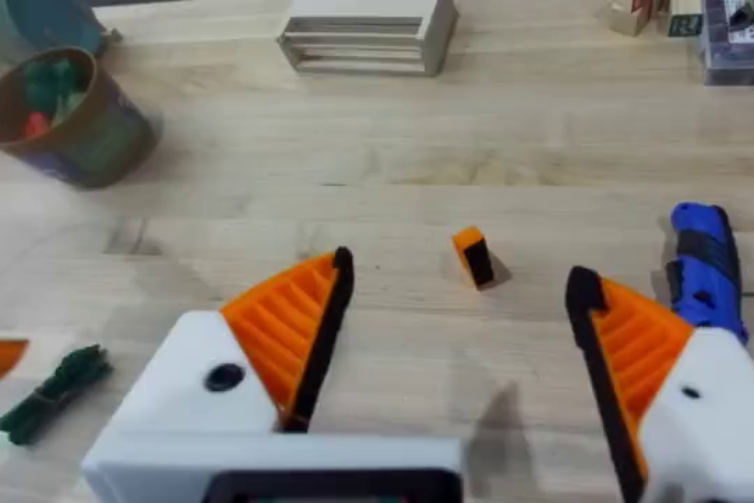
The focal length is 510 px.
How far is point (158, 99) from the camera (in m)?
0.654
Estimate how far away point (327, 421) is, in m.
0.430
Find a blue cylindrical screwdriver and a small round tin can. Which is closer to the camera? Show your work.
Blue cylindrical screwdriver: at (704, 270), depth ≈ 39.3 cm
Small round tin can: at (73, 119), depth ≈ 52.0 cm
Compare the depths: 39.3 < 52.0
Closer to the camera: blue cylindrical screwdriver
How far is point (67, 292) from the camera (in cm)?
53.9
